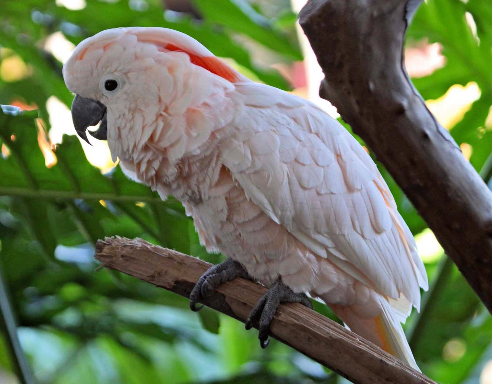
**In the real world, how long is the salmon-crested cockatoo at column 252, row 180?**
44.0 centimetres

